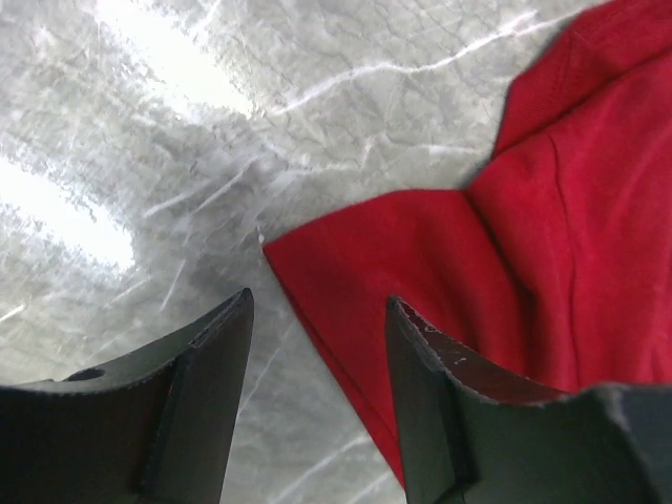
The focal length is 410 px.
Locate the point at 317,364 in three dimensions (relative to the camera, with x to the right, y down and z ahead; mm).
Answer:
(-7, 45, 169)

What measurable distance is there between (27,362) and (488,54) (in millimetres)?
199

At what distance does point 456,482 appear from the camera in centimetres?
6.6

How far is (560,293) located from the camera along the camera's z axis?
0.160m

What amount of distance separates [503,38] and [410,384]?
0.137m

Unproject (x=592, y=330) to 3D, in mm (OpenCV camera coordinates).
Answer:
(116, 34, 182)

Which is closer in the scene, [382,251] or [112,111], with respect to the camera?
[112,111]

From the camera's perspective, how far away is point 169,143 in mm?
132

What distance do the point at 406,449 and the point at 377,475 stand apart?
10.4 centimetres

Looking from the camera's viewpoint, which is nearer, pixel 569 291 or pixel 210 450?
pixel 210 450

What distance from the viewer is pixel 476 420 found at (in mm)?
55

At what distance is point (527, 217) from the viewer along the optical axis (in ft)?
0.510

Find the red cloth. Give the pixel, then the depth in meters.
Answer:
(420, 273), 0.166 meters

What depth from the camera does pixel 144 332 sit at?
14.5cm

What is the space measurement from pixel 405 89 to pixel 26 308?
0.149 m

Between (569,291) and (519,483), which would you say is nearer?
(519,483)

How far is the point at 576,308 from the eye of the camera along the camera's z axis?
178 mm

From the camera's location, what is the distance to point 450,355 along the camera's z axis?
91 mm
